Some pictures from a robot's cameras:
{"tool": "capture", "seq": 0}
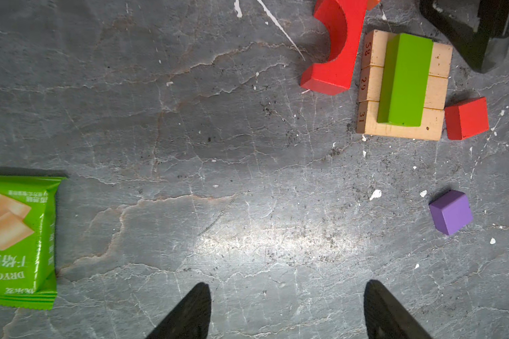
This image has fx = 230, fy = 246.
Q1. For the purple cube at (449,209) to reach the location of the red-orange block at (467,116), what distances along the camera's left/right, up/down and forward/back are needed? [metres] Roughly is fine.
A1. Right 0.01m, up 0.08m and back 0.01m.

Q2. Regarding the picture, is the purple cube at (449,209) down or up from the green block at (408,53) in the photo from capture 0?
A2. Down.

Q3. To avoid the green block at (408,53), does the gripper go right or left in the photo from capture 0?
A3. Left.

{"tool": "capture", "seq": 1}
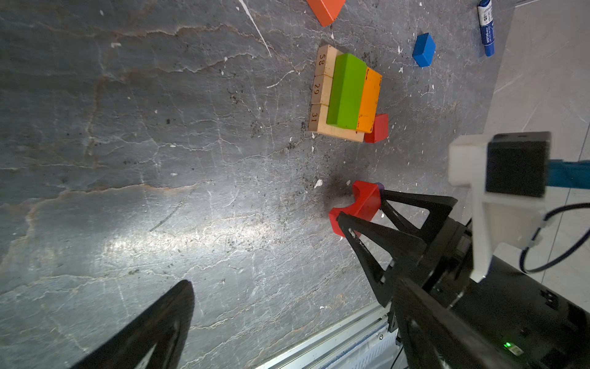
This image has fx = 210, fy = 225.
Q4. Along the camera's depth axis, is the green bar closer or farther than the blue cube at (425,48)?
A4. Closer.

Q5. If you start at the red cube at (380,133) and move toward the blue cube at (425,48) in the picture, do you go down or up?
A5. Up.

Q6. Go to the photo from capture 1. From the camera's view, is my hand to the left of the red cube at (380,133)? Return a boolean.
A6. True

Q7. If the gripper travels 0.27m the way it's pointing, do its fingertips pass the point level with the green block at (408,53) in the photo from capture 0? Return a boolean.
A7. True

